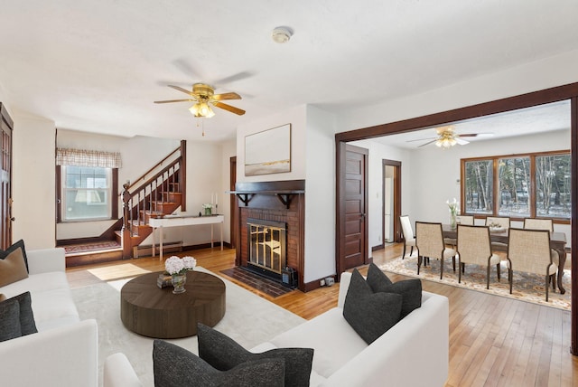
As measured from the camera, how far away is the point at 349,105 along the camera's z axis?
3.94 metres

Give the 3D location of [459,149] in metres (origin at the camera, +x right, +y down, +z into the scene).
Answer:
(4.33, -1.11, 7.08)

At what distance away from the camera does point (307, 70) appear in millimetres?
2785

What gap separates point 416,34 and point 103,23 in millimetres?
2328

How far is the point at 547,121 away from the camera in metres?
4.91

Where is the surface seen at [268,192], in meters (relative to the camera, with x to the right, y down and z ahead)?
(-0.31, -0.02, 4.22)

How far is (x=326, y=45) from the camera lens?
2.32m

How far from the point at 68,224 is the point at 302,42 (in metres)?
6.48

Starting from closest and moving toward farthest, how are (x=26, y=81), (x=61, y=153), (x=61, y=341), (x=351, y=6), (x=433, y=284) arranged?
1. (x=61, y=341)
2. (x=351, y=6)
3. (x=26, y=81)
4. (x=433, y=284)
5. (x=61, y=153)

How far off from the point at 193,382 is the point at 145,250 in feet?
18.9

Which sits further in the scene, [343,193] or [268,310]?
[343,193]

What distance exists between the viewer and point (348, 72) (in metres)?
2.86

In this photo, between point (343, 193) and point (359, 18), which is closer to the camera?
point (359, 18)

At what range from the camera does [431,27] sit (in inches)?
81.0

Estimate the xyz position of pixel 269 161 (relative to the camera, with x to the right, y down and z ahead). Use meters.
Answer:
(-0.31, -0.51, 4.43)

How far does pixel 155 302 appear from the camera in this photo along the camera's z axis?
2631mm

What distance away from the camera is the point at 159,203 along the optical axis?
20.3 ft

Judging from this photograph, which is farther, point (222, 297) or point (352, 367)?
point (222, 297)

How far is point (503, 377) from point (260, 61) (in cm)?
325

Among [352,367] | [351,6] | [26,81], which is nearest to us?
[352,367]

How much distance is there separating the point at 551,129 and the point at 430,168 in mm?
2501

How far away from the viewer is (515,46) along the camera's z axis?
91.6 inches

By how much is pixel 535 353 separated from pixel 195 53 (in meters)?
3.91
